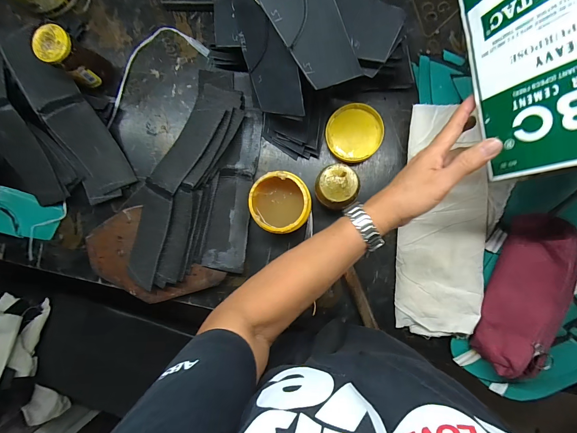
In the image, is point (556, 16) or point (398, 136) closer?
point (556, 16)

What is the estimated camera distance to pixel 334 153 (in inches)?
18.84

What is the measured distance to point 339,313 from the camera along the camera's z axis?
1.639 feet

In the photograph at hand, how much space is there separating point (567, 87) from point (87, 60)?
63.5 cm

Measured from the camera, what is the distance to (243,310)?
295 mm

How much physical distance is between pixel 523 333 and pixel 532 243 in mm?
123

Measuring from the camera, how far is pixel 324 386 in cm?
22.5

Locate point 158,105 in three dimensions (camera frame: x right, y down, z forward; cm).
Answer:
(-23.7, -20.3, 52.4)

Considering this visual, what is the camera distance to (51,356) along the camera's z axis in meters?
0.883

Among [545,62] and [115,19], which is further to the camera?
[115,19]

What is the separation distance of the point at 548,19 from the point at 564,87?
5.9 cm

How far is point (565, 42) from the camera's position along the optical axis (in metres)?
0.232

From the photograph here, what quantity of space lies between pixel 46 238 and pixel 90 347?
2.217 ft

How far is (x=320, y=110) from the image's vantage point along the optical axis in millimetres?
456

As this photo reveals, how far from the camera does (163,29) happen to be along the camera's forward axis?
517 millimetres

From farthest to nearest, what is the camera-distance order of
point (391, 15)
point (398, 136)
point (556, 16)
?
point (398, 136), point (391, 15), point (556, 16)

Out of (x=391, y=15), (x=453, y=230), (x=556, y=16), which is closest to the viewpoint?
(x=556, y=16)

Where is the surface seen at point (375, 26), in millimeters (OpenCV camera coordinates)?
(116, -254, 383)

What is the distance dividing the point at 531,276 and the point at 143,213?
596 millimetres

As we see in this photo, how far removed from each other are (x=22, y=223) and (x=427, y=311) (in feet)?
2.428

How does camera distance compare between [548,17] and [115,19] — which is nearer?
[548,17]

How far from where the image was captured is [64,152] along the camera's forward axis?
1.661 ft

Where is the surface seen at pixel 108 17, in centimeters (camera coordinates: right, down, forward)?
(-33.2, -36.7, 52.7)
